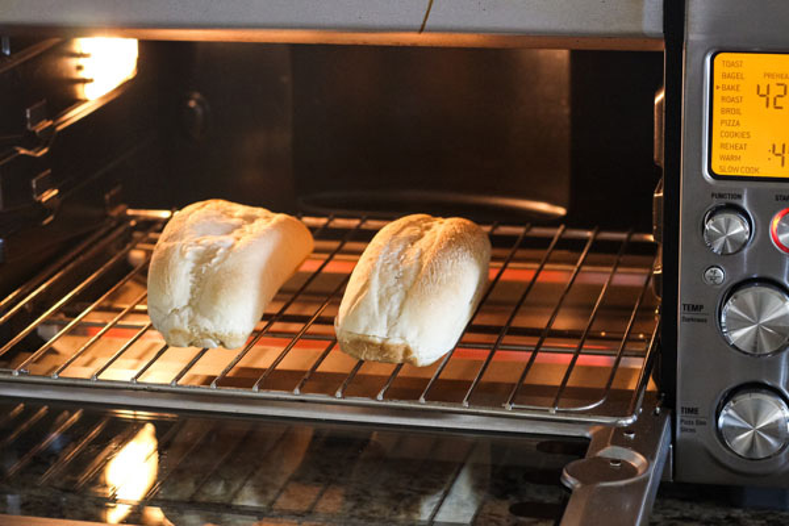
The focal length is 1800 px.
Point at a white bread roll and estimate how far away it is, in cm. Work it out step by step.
Position in the image: (221, 271)
Edges: (154, 326), (289, 216)
Apparent size = √((289 − 154)² + (326 − 216)²) = 174 px
True size ≈ 10.9 cm
Depth = focal length × true size / apparent size = 1800 × 10.9 / 174 = 112.8 cm
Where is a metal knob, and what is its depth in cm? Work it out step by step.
Position in the image: (755, 424)
Edges: (718, 417), (788, 430)
Apparent size = √((788 − 718)² + (430 − 417)²) = 71 px
True size ≈ 3.9 cm
Depth = focal length × true size / apparent size = 1800 × 3.9 / 71 = 98.9 cm
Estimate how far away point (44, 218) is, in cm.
122.1
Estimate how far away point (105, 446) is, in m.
1.076
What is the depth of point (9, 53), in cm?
115.0
